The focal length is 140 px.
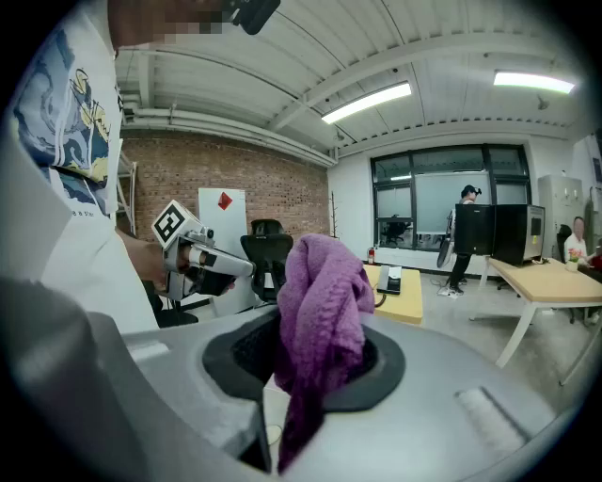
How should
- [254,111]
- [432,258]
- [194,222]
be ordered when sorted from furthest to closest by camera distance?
1. [432,258]
2. [254,111]
3. [194,222]

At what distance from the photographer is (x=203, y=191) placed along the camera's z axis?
45.41 inches

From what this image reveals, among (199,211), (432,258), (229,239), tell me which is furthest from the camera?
(432,258)

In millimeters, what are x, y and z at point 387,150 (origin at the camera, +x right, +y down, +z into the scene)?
(1674, -1840, 2441)

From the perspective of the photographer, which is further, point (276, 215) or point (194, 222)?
point (276, 215)

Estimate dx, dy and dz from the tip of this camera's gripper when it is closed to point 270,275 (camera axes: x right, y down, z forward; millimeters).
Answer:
(-307, 266, 1120)

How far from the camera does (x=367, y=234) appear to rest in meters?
2.98

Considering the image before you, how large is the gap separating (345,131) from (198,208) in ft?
9.08

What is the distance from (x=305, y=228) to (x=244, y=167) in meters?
1.64

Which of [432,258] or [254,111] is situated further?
[432,258]

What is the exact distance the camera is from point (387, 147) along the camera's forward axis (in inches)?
93.33

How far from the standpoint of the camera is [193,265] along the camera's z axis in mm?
197

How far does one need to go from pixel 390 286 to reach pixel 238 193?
1.56 m

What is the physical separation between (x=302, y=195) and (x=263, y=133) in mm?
1381

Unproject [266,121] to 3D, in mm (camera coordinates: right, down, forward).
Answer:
(-640, -1917, 1909)

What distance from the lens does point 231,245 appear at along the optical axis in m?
1.41

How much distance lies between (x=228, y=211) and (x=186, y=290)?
1359 millimetres

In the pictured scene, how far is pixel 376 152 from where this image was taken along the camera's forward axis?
8.547 feet

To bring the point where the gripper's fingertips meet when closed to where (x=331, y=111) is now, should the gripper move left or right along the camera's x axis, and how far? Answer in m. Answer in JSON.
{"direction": "right", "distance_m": 0.316}

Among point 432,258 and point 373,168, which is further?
point 373,168

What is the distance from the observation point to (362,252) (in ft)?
10.11

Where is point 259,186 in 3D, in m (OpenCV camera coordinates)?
(-0.754, -0.847, 2.173)

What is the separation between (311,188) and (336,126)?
1.35 m

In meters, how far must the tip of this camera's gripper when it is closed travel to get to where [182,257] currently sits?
0.21

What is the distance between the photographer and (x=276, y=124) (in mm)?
1795

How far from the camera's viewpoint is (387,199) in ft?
9.28

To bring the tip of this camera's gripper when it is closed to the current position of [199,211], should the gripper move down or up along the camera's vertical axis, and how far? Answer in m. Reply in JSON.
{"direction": "up", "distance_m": 0.315}
